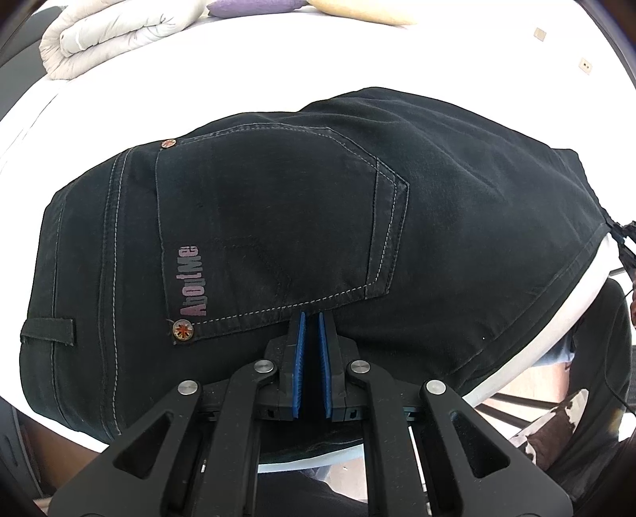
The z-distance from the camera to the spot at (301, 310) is 5.2 inches.
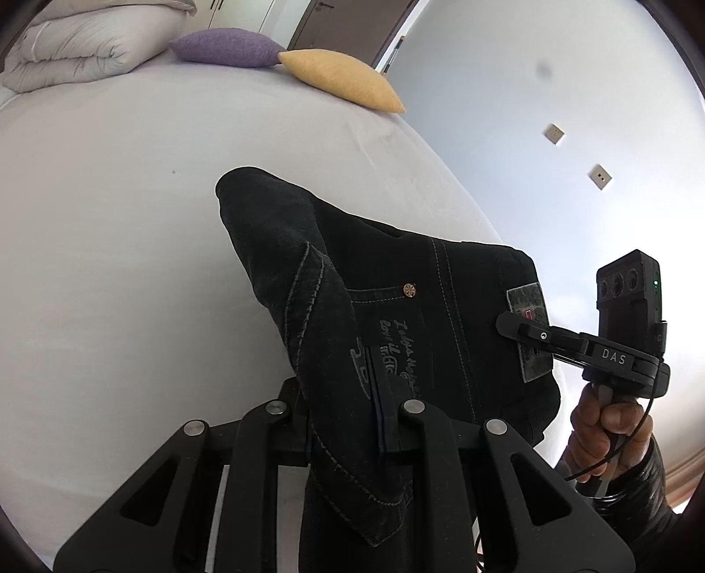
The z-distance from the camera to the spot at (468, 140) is 63.4 inches.
